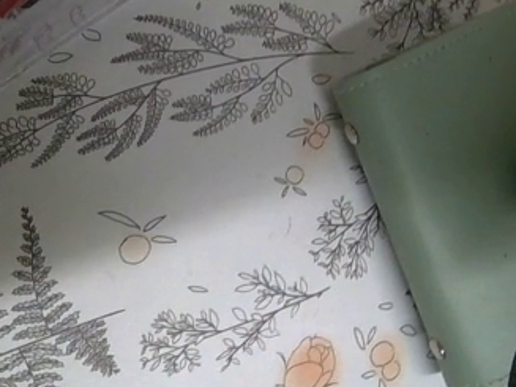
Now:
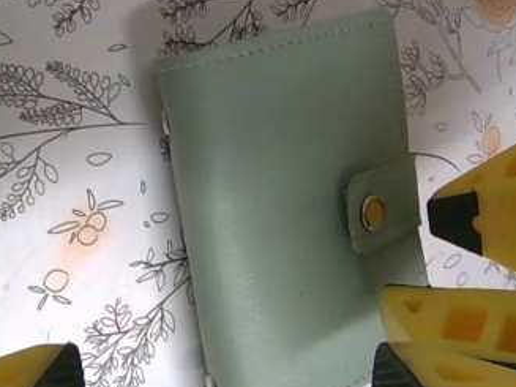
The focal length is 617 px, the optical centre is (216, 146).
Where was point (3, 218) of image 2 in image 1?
[254, 121]
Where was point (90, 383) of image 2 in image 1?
[324, 264]
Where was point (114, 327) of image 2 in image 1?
[340, 220]
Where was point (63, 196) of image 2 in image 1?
[296, 107]
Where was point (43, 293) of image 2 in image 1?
[285, 184]
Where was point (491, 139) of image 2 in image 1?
out of view
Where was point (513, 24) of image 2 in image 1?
out of view
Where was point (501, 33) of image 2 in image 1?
out of view
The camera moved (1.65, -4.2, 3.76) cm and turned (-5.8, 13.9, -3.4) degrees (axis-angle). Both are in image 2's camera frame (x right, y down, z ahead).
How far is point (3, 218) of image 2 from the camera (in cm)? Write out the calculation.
In image 1: (254, 121)
Lens distortion: small
Without the rotation = (254, 121) rotated by (5.8, -13.9, 3.4) degrees = (106, 55)
Parallax in y = 55 - 218 = -163 px
Pixels from centre = 55 - 146 = -91 px
Depth = (focal length * move down - pixels from centre * move ahead) / parallax = (617 * (-4.2) - (-91) * 3.76) / (-163) = (-2591.4 - (-342.16)) / (-163) = -2249.24 / (-163) = 13.8 cm
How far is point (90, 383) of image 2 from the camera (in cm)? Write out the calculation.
In image 1: (324, 264)
Lens distortion: small
Without the rotation = (324, 264) rotated by (5.8, -13.9, 3.4) degrees = (168, 201)
Parallax in y = 201 - 383 = -182 px
Pixels from centre = 201 - 146 = 55 px
Depth = (focal length * move down - pixels from centre * move ahead) / parallax = (617 * (-4.2) - 55 * 3.76) / (-182) = (-2591.4 - 206.8) / (-182) = -2798.2 / (-182) = 15.4 cm
